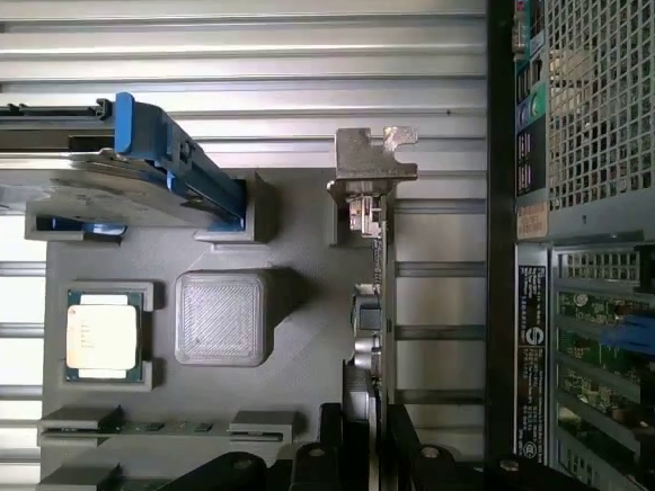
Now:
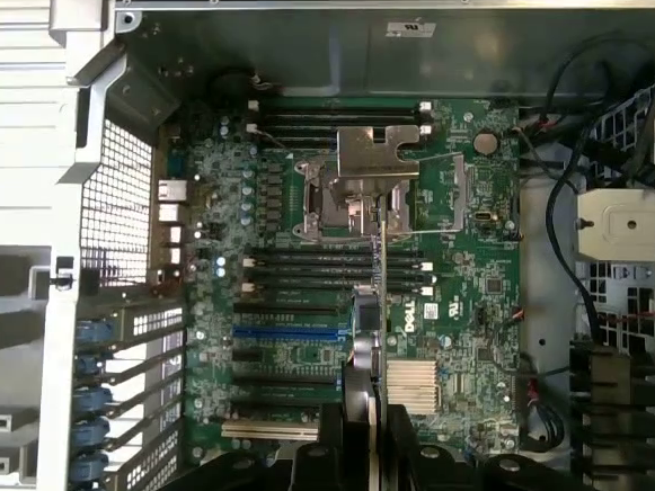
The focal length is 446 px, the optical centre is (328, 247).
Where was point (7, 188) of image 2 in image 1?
[236, 85]
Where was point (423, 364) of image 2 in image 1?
out of view
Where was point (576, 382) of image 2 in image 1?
out of view
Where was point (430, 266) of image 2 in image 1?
out of view
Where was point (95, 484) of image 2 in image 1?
out of view
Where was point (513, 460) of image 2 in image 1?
on the gripper
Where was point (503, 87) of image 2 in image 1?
out of view
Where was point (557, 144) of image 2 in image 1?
out of view
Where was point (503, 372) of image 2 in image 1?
out of view
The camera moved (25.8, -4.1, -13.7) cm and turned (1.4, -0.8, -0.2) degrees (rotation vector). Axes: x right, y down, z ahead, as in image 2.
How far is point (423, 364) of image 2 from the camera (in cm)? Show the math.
Same point in image 1: out of view, so can't triangulate
Depth ≈ 36.7 cm
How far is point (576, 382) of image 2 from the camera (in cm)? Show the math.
Same point in image 1: out of view, so can't triangulate
Depth ≈ 31.9 cm
